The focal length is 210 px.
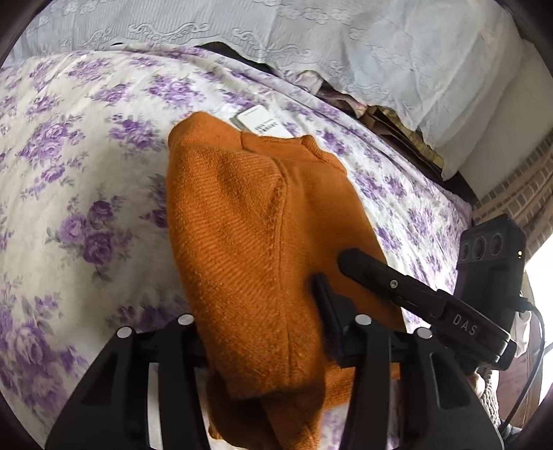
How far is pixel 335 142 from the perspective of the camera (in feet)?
0.999

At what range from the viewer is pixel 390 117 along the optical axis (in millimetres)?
463

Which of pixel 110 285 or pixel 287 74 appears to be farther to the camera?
pixel 287 74

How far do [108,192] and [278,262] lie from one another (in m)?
0.120

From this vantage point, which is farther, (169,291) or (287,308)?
(169,291)

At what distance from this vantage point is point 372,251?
14.7cm

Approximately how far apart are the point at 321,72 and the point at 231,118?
0.303 meters

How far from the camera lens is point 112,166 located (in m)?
0.118

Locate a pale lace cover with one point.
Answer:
[311,35]

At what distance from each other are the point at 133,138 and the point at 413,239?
41.3 centimetres

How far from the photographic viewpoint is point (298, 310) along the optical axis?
0.087 metres

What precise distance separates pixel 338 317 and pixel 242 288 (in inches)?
1.66

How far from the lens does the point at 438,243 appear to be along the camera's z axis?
38.3 cm

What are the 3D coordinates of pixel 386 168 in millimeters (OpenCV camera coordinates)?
(213, -110, 350)

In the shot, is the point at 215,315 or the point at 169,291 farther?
the point at 169,291

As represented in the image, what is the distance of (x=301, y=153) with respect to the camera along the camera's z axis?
184 mm

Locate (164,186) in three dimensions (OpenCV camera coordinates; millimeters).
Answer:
(-83, -31, 145)

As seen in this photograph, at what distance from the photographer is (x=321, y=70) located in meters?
0.374
